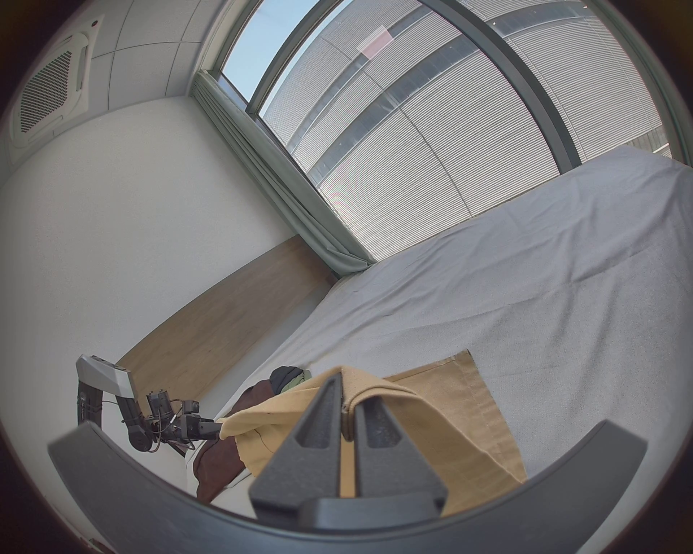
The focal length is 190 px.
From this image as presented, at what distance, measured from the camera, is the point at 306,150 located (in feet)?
3.91

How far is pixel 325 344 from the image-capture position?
0.64 metres

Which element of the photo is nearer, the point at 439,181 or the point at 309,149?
the point at 439,181

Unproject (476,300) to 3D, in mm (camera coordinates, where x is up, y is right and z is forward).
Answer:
(-52, 291, 361)

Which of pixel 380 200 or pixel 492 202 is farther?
pixel 380 200

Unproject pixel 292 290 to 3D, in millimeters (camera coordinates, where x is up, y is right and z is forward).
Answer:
(-86, -343, 1189)

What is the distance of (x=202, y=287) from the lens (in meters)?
0.86

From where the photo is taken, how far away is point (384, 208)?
1.10m

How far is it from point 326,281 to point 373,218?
56.2 cm

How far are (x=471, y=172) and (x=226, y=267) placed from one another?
1456 mm

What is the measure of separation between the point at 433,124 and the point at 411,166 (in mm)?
258

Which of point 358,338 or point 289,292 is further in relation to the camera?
point 289,292

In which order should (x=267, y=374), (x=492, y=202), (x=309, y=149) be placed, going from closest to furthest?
(x=267, y=374) < (x=492, y=202) < (x=309, y=149)

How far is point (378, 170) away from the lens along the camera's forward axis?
101.3 cm

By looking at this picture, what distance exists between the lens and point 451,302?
419 mm

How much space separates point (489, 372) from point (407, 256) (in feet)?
2.50

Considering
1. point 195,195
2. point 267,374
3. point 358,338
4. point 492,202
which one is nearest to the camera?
point 358,338

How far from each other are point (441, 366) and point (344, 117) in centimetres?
134.7

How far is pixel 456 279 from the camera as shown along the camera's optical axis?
48.1 cm

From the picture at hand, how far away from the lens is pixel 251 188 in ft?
4.14

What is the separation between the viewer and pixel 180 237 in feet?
2.77

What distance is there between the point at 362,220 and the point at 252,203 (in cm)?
81.2

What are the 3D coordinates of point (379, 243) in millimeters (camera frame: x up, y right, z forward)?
(231, 231, 1235)
